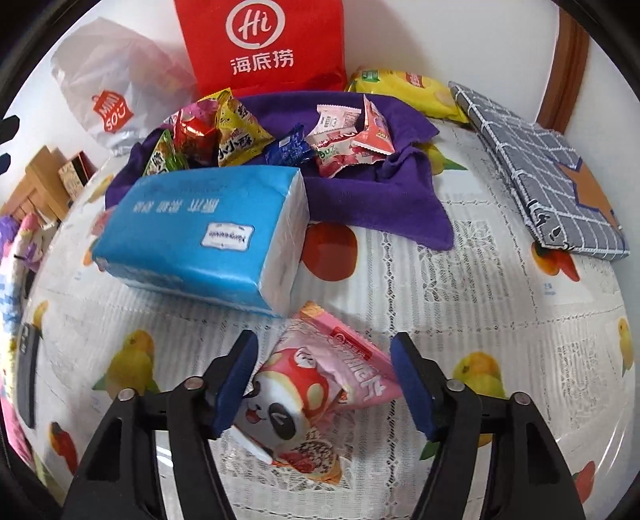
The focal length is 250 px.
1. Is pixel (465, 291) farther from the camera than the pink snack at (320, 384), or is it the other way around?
pixel (465, 291)
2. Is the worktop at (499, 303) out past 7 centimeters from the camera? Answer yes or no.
yes
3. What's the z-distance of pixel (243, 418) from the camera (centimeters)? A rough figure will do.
8 centimeters
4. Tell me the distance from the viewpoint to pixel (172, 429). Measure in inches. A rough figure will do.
2 inches
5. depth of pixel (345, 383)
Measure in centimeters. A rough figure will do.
10 centimeters
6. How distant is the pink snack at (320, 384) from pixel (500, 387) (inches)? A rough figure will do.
5 inches
